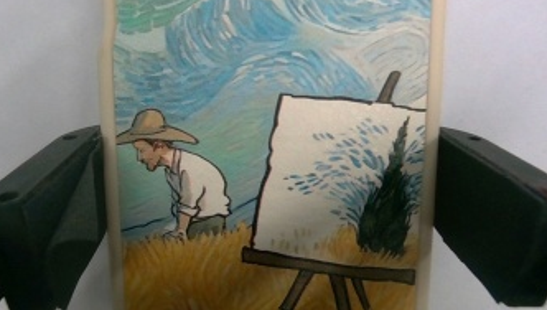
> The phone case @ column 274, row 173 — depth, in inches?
approximately 3.2 in
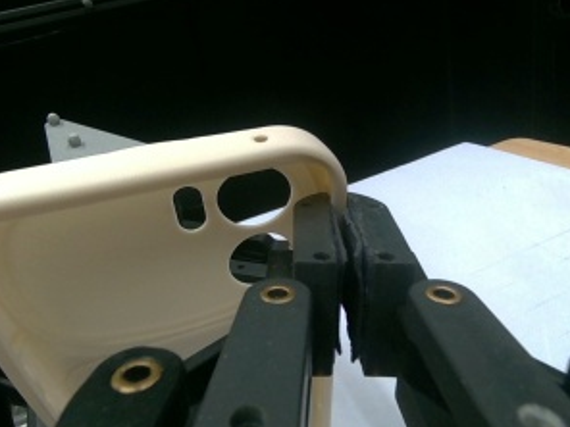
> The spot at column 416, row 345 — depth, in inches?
approximately 2.7 in
